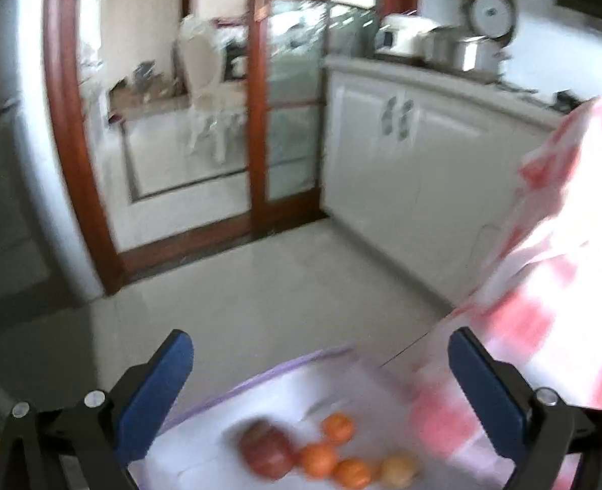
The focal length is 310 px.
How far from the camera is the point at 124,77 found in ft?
11.197

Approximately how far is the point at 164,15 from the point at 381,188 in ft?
14.255

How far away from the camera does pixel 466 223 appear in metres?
0.823

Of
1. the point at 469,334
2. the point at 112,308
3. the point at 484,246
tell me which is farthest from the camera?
the point at 112,308

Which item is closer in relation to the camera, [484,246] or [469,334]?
[469,334]

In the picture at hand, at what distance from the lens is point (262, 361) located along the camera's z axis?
0.927 meters

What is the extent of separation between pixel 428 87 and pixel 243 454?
0.939m

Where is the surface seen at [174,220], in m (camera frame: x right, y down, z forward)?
(-0.691, -0.132, 1.594)

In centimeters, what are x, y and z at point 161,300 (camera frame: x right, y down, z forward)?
(-55.2, 21.8, 112.8)

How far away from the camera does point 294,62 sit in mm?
1182

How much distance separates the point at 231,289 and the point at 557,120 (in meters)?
1.189

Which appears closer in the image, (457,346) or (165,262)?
(457,346)

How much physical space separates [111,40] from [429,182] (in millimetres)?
4586

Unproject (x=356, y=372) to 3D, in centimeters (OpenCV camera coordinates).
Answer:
(5.7, 13.4, 30.3)

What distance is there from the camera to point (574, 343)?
153 mm

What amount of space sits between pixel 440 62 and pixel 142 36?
4274 millimetres

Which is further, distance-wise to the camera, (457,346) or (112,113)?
(112,113)

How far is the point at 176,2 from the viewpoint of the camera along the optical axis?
10.470 feet

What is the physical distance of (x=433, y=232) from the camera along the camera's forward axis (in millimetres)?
955

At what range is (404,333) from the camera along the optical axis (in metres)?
0.998

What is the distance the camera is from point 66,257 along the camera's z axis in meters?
0.983

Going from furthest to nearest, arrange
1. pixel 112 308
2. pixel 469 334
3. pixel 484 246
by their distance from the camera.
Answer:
1. pixel 112 308
2. pixel 484 246
3. pixel 469 334

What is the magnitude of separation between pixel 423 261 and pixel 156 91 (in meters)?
3.880
